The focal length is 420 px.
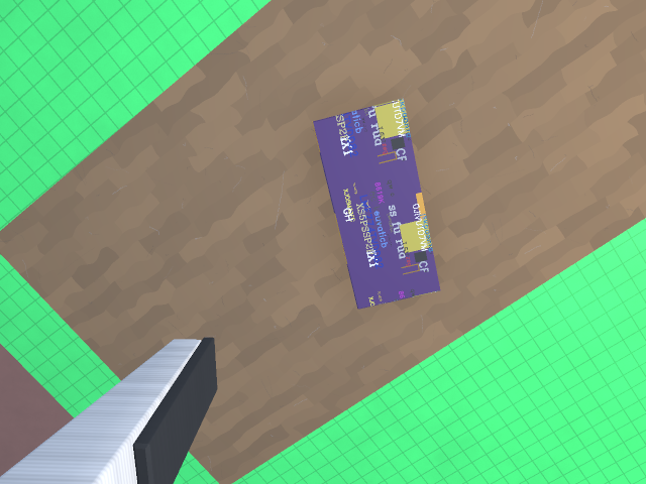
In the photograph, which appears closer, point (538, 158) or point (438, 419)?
point (538, 158)

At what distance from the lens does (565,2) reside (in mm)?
317

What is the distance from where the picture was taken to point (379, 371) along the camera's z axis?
392 millimetres

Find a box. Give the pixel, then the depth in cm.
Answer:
[378, 203], 32.5 cm

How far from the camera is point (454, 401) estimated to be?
0.399m

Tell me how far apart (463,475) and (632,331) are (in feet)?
0.689

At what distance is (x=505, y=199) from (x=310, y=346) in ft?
0.703

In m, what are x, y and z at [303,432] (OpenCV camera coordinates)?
(-0.019, 0.185, 0.408)

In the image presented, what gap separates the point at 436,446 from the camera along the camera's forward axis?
16.17 inches

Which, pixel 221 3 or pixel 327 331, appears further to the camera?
pixel 327 331

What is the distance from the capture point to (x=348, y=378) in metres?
0.394

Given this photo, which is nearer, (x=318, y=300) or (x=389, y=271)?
(x=389, y=271)

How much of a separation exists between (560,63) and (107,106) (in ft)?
1.186

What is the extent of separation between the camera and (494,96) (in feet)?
1.095

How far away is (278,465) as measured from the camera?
1.371 ft

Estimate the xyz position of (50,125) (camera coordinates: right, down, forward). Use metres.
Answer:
(-0.223, -0.096, 0.344)

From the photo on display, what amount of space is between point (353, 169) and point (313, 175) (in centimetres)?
4.4

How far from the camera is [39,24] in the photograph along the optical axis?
326 millimetres
